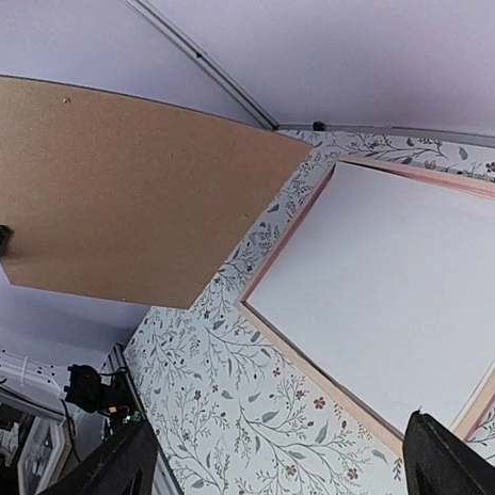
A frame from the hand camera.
[request] do i go right to grab the smooth white sheet at (400,285)? (Y/N)
[reply] Y
